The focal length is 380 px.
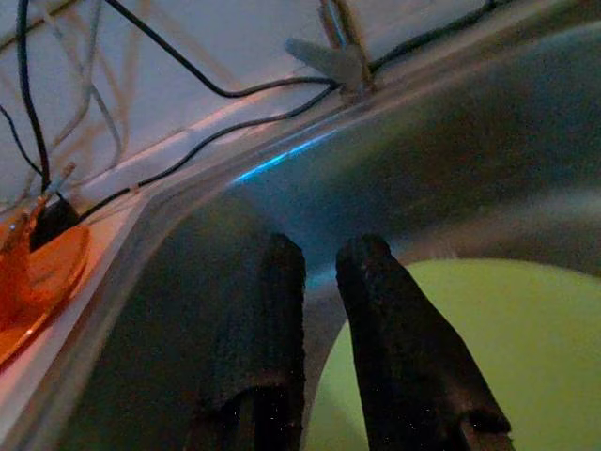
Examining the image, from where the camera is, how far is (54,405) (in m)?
0.22

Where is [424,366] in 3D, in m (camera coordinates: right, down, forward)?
(0.020, 0.024, 0.060)

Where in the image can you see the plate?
(531, 348)

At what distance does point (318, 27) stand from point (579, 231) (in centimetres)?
33.5

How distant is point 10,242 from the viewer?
12.46 inches

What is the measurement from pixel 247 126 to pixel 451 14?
253mm

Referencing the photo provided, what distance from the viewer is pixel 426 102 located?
35.0cm

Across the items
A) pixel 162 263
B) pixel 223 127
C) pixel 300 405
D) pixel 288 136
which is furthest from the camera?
pixel 223 127

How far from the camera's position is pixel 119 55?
16.13 inches

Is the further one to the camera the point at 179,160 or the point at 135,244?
the point at 179,160

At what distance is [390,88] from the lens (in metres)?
0.37

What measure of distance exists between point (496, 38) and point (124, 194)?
0.45m

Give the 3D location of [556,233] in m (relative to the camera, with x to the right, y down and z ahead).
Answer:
(0.260, 0.015, 0.375)

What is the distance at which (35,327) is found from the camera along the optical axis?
0.30m

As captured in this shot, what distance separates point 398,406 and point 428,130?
340mm

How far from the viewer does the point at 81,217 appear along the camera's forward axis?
1.559 ft

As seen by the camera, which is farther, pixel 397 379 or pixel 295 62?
pixel 295 62

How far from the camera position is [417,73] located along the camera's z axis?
1.212ft
